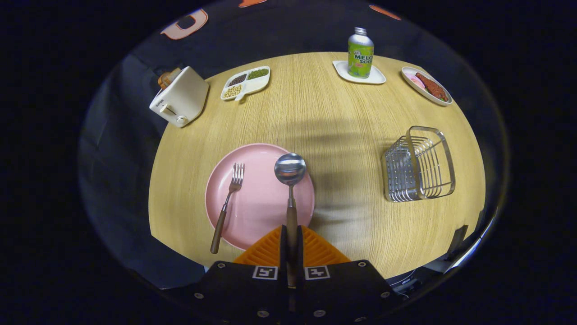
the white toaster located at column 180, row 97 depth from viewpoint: 277mm
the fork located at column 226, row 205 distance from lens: 238mm
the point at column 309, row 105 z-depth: 304mm
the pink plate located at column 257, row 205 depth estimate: 254mm
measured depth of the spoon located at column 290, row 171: 186mm
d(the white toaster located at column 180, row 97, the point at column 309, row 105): 360mm
